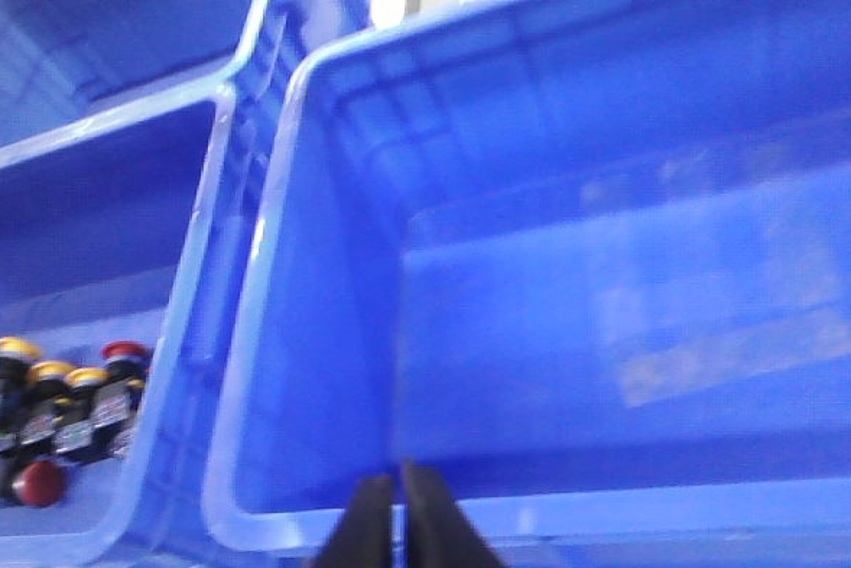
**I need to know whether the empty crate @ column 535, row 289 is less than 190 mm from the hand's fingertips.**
No

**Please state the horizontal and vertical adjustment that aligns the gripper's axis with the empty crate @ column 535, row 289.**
Right 101 mm; down 72 mm

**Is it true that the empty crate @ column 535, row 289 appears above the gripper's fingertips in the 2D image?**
Yes

